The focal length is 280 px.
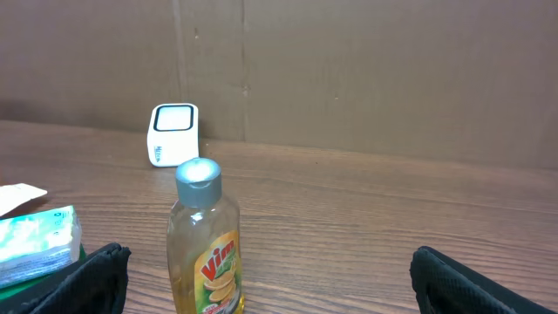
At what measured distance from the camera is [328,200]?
450 millimetres

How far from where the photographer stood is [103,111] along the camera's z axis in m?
0.69

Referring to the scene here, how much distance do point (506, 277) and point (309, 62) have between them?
44.9 centimetres

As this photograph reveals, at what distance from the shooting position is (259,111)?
24.43 inches

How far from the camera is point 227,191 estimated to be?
0.46 meters

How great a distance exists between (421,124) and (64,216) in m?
0.59

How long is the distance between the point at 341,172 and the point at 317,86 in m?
0.18

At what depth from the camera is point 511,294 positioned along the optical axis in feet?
0.21

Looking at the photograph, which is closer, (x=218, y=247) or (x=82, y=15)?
(x=218, y=247)

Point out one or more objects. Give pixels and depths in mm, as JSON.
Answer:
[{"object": "yellow Vim bottle", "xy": [205, 244], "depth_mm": 199}, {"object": "white barcode scanner", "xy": [174, 133], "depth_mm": 517}, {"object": "green-and-white carton", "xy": [36, 244], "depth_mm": 198}]

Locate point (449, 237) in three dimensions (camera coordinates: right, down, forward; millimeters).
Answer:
(233, 110, 378)

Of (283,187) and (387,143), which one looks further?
(387,143)

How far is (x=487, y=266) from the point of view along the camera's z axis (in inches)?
13.17

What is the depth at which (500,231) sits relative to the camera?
393 millimetres

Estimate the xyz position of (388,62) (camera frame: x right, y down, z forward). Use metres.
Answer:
(0.213, -0.178, 0.536)

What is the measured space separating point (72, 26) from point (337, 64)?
58.0cm

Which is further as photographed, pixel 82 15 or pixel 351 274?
pixel 82 15

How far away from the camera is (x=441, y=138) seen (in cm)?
57.8
